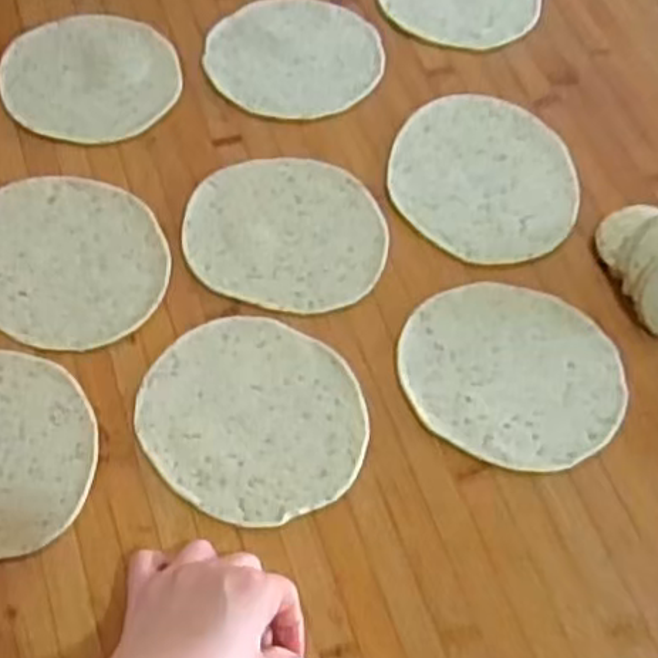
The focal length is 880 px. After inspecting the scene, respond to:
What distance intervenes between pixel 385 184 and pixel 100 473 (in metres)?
0.288

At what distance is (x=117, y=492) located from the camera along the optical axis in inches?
19.44

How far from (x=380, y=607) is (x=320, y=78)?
400 mm

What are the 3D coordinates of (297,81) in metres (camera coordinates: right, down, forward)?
(-0.027, -0.184, 0.682)

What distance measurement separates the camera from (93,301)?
0.561m

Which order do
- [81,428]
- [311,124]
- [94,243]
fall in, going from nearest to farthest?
[81,428] < [94,243] < [311,124]

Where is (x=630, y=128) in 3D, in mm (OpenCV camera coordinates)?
(218, -145, 701)

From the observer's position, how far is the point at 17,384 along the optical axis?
523 mm

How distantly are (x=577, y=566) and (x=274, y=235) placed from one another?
0.283m

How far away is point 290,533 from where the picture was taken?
19.47 inches

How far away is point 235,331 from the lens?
55.7cm

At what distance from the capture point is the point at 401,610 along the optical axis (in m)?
0.481

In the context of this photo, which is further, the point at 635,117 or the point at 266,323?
the point at 635,117

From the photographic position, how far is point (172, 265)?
58.2cm

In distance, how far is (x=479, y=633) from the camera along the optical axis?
0.480m

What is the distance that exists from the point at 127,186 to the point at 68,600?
0.960 ft

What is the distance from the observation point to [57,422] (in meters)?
0.513

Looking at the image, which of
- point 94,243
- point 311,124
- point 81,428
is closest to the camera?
point 81,428

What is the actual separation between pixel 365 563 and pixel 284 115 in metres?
0.341

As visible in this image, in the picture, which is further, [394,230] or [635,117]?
[635,117]

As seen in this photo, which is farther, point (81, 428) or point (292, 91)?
point (292, 91)

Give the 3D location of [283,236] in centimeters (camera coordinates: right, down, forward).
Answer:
(-3.3, -6.1, 60.5)

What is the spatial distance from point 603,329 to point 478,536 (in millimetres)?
170
